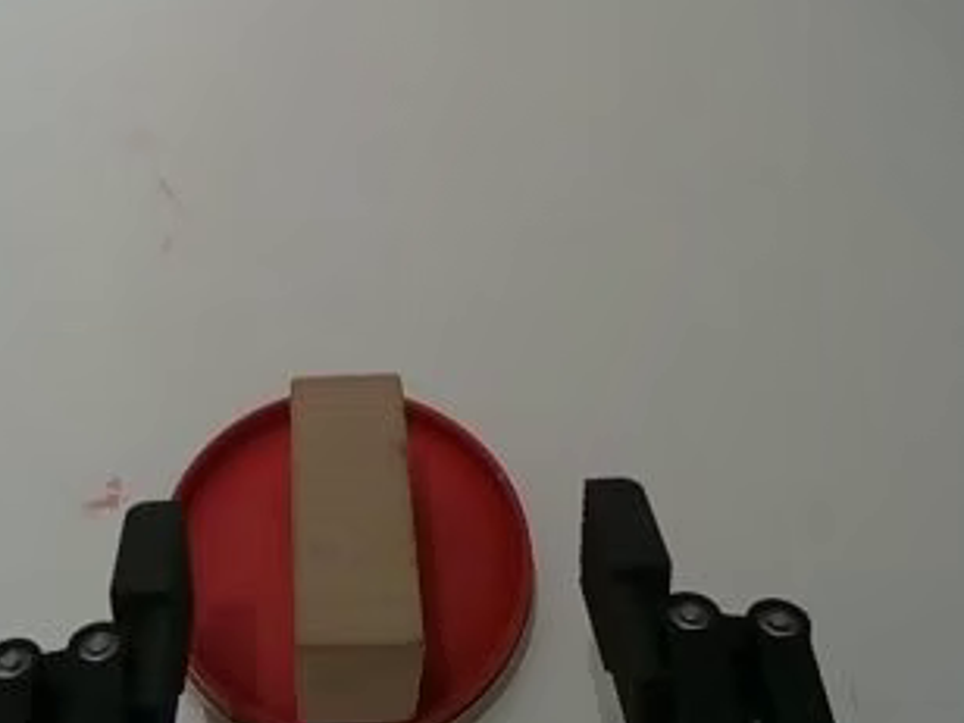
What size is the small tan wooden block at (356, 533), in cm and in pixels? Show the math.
True size ≈ 5.3 cm
Endpoints: (352, 376), (361, 720)
Apparent size = √((361 - 352)² + (720 - 376)²) = 344 px
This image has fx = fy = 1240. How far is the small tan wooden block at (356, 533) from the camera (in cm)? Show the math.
Distance from the camera = focal length · true size / apparent size = 1240 · 5.3 / 344 = 19.1 cm
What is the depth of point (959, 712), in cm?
20.5
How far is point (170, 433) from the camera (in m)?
0.242
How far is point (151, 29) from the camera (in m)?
0.311
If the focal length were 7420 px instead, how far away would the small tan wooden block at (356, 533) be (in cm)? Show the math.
Distance from the camera = focal length · true size / apparent size = 7420 · 5.3 / 344 = 114.3 cm
